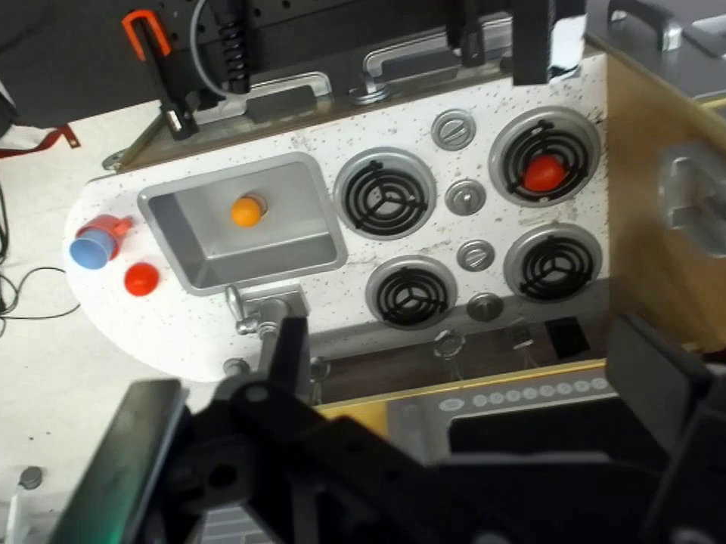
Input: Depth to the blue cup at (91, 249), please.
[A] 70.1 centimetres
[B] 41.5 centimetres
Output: A
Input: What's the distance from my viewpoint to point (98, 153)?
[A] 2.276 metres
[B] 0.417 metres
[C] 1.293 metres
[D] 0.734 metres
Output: C
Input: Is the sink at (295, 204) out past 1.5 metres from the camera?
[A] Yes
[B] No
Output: B
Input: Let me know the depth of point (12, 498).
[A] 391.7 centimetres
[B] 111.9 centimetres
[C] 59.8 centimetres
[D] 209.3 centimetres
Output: D
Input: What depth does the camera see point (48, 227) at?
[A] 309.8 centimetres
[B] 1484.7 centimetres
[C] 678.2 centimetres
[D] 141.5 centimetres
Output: D
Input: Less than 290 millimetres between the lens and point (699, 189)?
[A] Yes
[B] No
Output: B
